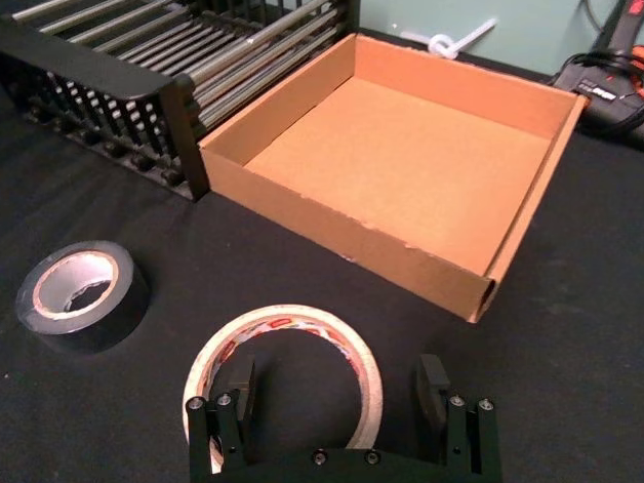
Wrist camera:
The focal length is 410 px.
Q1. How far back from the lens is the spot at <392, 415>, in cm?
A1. 18.6

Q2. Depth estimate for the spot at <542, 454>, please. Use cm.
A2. 17.3

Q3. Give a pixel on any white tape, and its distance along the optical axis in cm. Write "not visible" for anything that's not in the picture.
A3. <285, 379>, 19.9 centimetres

